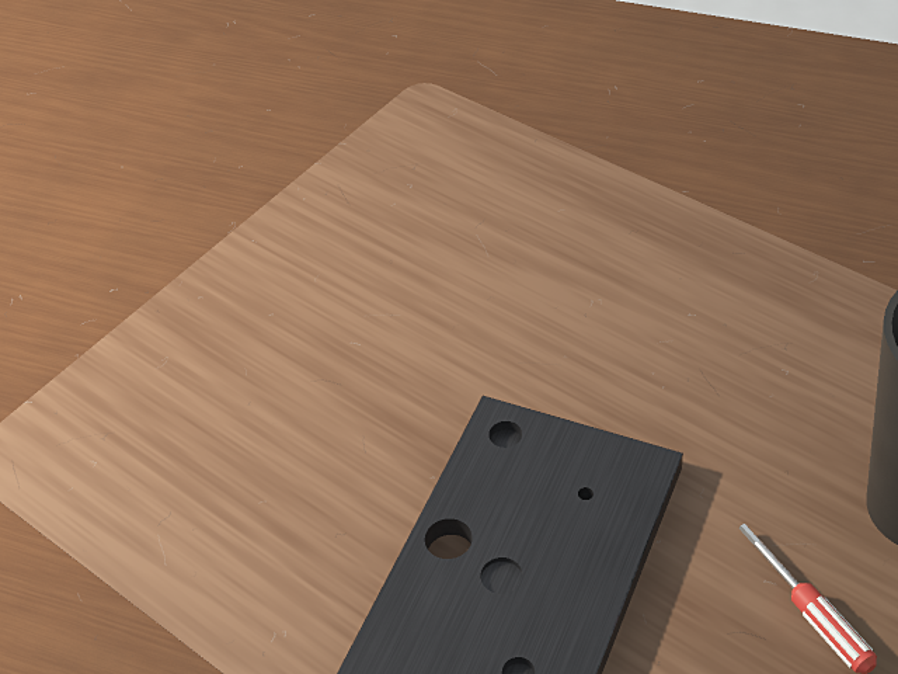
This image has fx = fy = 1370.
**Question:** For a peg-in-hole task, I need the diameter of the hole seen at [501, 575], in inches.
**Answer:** 0.7

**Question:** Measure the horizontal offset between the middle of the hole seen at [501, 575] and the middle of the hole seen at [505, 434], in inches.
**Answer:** 2.8

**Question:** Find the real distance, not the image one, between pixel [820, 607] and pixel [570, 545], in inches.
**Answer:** 4.0

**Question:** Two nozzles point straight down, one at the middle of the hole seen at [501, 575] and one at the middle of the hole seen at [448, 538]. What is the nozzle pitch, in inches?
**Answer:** 1.1

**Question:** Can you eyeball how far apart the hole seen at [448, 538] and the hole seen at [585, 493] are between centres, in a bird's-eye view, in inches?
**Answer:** 2.4

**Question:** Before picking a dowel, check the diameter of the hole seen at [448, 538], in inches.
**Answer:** 0.8

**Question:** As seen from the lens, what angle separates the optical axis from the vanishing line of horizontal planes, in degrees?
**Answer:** 48

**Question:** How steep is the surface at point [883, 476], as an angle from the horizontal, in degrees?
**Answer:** 85

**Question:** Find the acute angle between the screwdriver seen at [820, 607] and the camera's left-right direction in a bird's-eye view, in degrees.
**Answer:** 60

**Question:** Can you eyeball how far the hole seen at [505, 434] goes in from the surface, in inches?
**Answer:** 0.2

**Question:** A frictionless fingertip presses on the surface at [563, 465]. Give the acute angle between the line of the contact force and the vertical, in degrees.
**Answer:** 0

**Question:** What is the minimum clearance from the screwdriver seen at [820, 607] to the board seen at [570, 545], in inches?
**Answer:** 1.3

